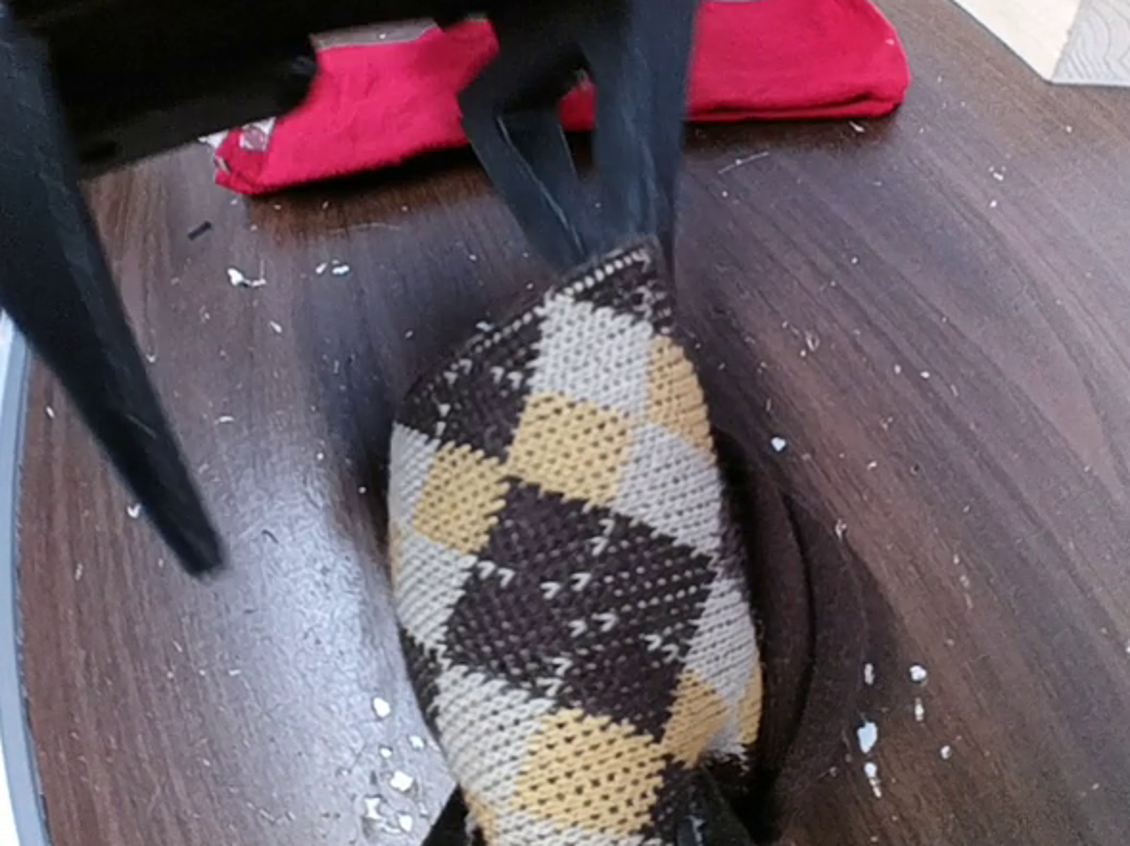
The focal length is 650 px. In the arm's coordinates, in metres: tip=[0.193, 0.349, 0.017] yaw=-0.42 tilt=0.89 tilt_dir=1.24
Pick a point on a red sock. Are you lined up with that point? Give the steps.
Red sock: at (812, 50)
Going straight down, the gripper lands at: (587, 784)
Error right in the picture ≈ 0.082 m
Error up in the picture ≈ 0.205 m
Picture right, in the arm's axes = (cos(yaw), sin(yaw)) = (cos(-0.42), sin(-0.42)) = (0.913, -0.408)
Picture up, in the arm's axes = (-sin(yaw), cos(yaw)) = (0.408, 0.913)
Move = error right × picture right + error up × picture up = 0.082 × (0.913, -0.408) + 0.205 × (0.408, 0.913) = (0.159, 0.154) m
New position = tip + move = (0.193, 0.349) + (0.159, 0.154) = (0.352, 0.503) m
Length of the move = √(0.159² + 0.154²) = 0.221 m
Lined up (within 0.02 m)? 0.221 ≥ 0.02, so no
